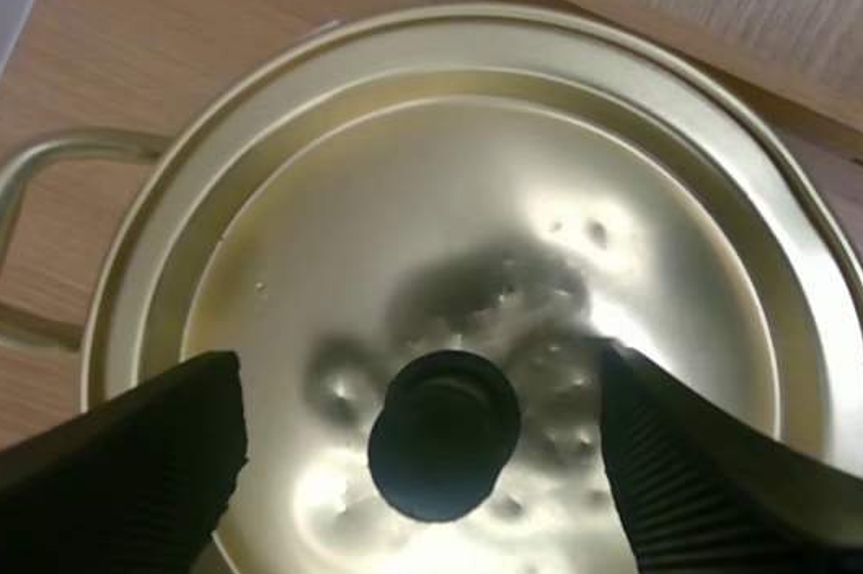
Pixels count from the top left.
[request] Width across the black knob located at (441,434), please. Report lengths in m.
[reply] 0.024 m
